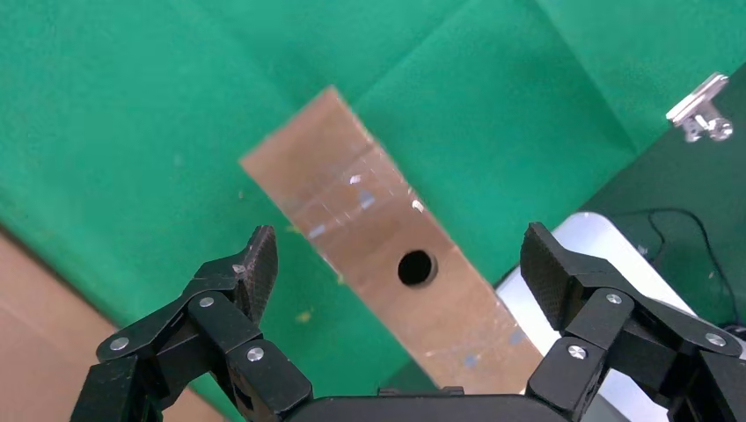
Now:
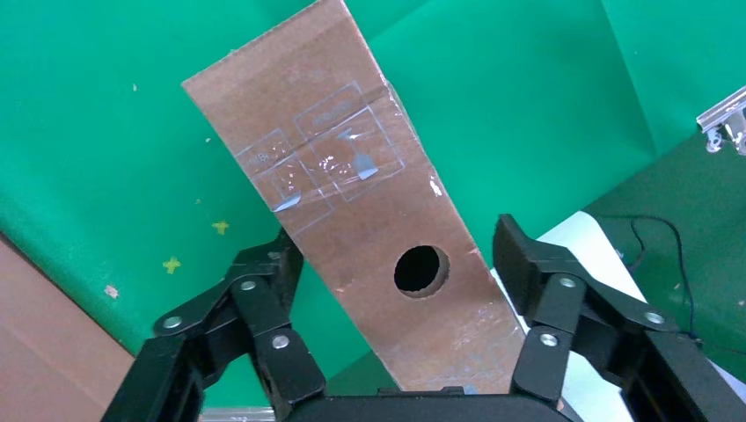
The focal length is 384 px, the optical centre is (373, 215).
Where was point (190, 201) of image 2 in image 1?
[231, 246]
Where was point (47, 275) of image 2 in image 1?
[120, 323]
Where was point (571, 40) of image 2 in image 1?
[538, 66]
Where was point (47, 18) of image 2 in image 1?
[113, 116]
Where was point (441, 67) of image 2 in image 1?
[428, 105]
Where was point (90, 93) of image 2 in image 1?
[146, 168]
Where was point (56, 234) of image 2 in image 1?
[126, 286]
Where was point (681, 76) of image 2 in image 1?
[644, 81]
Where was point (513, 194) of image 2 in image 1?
[510, 204]
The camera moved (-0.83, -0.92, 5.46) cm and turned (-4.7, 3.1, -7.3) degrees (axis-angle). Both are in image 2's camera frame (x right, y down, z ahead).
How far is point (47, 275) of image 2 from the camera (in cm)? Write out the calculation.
In image 1: (120, 323)
Lens distortion: small
With the camera's turn undone = (120, 323) rotated by (4.7, -3.1, 7.3) degrees = (83, 258)
Disparity in x = 83 − 47 = 36 px
Pixels from centre = 83 − 373 = -290 px
Depth = (focal length × move right − pixels from centre × move ahead) / disparity = (384 × (-0.83) − (-290) × 5.46) / 36 = (-318.72 − (-1583.4)) / 36 = 1264.68 / 36 = 35.1 cm
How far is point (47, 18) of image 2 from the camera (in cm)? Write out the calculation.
In image 1: (113, 116)
Lens distortion: small
With the camera's turn undone = (113, 116) rotated by (4.7, -3.1, 7.3) degrees = (91, 41)
Disparity in x = 91 − 47 = 44 px
Pixels from centre = 91 − 373 = -282 px
Depth = (focal length × move right − pixels from centre × move ahead) / disparity = (384 × (-0.83) − (-282) × 5.46) / 44 = (-318.72 − (-1539.72)) / 44 = 1221 / 44 = 27.8 cm
